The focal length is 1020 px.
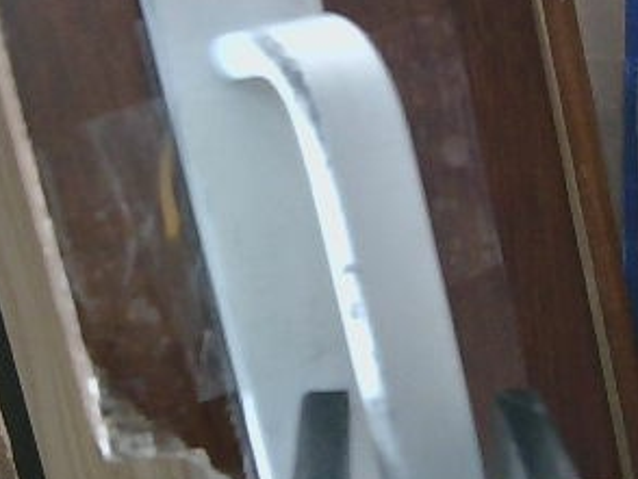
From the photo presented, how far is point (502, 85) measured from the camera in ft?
0.999

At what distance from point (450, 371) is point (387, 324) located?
0.012 m

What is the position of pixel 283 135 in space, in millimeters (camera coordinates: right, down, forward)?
(-6, -16, 157)

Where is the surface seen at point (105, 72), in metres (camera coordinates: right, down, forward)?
(-0.033, -0.026, 0.156)

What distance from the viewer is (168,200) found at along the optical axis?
160 mm

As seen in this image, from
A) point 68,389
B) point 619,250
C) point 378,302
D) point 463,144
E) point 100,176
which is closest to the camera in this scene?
point 378,302

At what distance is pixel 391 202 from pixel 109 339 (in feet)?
0.169

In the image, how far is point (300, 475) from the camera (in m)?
0.121

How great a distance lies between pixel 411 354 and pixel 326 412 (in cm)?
1.4

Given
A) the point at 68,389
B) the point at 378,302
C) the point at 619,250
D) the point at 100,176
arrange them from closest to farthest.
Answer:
the point at 378,302 → the point at 100,176 → the point at 68,389 → the point at 619,250

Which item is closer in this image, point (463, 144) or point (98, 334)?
point (98, 334)

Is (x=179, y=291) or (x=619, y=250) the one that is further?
(x=619, y=250)

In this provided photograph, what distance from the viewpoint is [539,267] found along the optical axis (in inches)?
12.38

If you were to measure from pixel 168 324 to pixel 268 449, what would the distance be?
25 mm

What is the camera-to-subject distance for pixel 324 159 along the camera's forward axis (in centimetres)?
13.2

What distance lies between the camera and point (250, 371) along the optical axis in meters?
0.158

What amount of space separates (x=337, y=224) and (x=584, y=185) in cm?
20.4

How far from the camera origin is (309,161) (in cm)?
13.4

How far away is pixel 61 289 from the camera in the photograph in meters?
0.157

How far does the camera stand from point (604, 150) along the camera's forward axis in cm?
32.1

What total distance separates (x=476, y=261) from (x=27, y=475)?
13.4 cm

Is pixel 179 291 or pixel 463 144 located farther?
pixel 463 144

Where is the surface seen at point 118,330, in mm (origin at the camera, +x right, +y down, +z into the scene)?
(-31, 14, 158)
